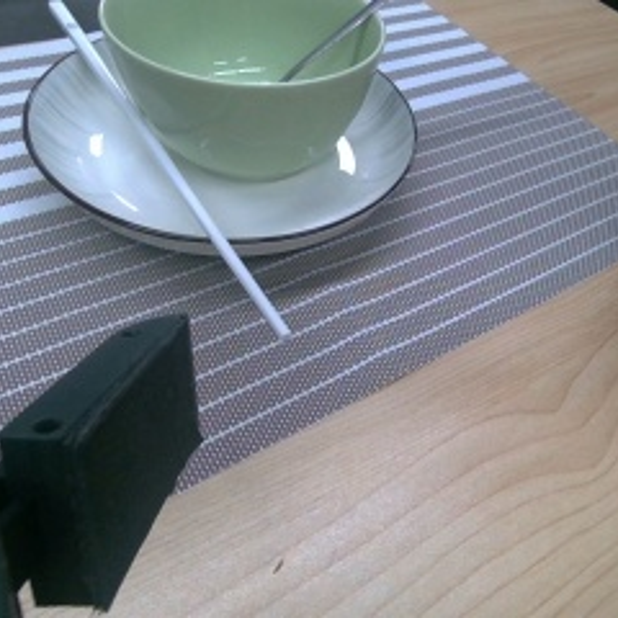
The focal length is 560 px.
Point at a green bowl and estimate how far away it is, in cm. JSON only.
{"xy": [204, 52], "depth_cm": 28.7}
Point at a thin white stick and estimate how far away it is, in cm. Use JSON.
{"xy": [122, 101], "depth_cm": 25.1}
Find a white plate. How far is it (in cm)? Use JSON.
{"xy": [281, 215], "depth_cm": 26.2}
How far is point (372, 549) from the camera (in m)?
0.183
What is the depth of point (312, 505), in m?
0.189
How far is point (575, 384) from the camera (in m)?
0.234
